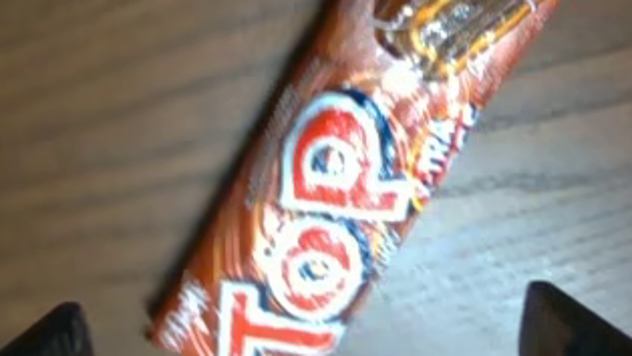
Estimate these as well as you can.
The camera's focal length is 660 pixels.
distance camera the surface at 13,165
Answer in a sentence. Answer: Along the camera's viewing axis, the surface at 13,165 is 183 millimeters out.
Estimate the distance between the camera and the surface at 405,129. Tell me briefly. Answer: The surface at 405,129 is at a depth of 150 millimeters.
Does the surface at 449,11 fall at a range of less than 80 millimeters from the camera? (Y/N) Answer: N
Between the surface at 208,25 and the surface at 419,262, which is further from where the shot was taken? Answer in a sentence. Answer: Between the surface at 419,262 and the surface at 208,25, the greater distance from the camera belongs to the surface at 419,262.
Report the depth value at the surface at 1,248. Answer in a sentence. Answer: From the look of it, the surface at 1,248 is 196 millimeters from the camera.
